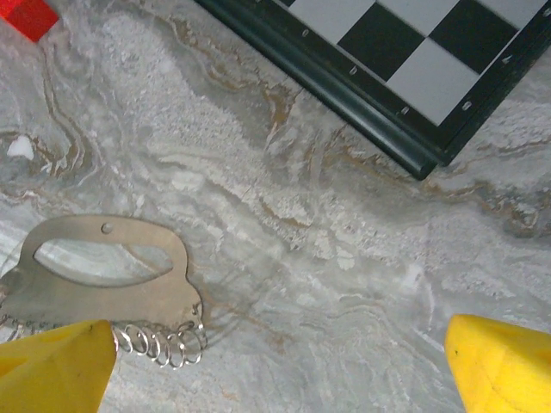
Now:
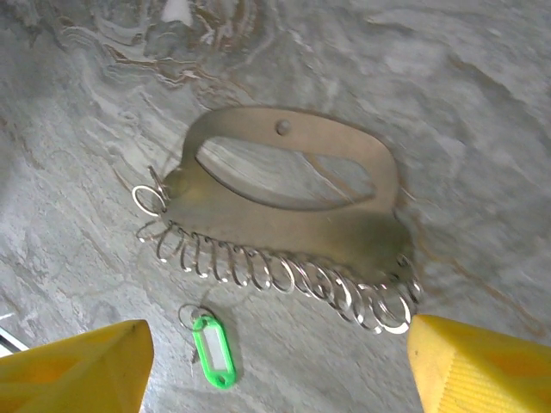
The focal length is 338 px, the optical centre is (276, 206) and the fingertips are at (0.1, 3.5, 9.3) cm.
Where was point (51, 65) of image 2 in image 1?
out of view
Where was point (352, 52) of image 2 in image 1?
[151, 178]
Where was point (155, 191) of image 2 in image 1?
out of view
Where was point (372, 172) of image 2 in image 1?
[170, 253]
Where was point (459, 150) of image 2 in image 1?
[219, 233]
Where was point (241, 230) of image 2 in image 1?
[73, 311]
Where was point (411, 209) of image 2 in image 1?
[196, 274]
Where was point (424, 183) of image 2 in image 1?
[203, 256]
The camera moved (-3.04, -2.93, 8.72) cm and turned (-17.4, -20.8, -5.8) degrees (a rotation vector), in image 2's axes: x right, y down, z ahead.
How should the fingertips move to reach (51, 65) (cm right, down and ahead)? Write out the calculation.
Match in image 1: out of view, so can't triangulate
Estimated depth ~ 23.9 cm
Right of the camera ~ -16.2 cm
Down from the camera ~ -10.1 cm
Offset = (right, down, depth) - fingertips = (-16.2, -10.1, 23.9) - (0.1, 3.5, 9.3) = (-16.3, -13.6, 14.6) cm
Between the fingers? no
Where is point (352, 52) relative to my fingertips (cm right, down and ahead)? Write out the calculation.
Match in image 1: (151, 178)
Lens distortion: small
Without the rotation = (151, 178) rotated by (17.4, 20.8, 5.8) degrees = (284, 66)
Parallax in x = 284 - 352 = -68 px
Pixels from centre = 284 - 276 = 8 px
Depth = (focal length * move right - pixels from centre * move ahead) / parallax = (338 * (-3.04) - 8 * 8.72) / (-68) = (-1027.52 - 69.76) / (-68) = -1097.28 / (-68) = 16.1 cm
Right of the camera = (x - centre x) * depth / focal length = (352 - 276) * 16.1 / 338 = 3.6 cm
Down from the camera = (y - centre y) * depth / focal length = (52 - 206) * 16.1 / 338 = -7.3 cm
Offset = (right, down, depth) - fingertips = (3.6, -7.3, 16.1) - (0.1, 3.5, 9.3) = (3.5, -10.8, 6.8) cm
Between the fingers? no
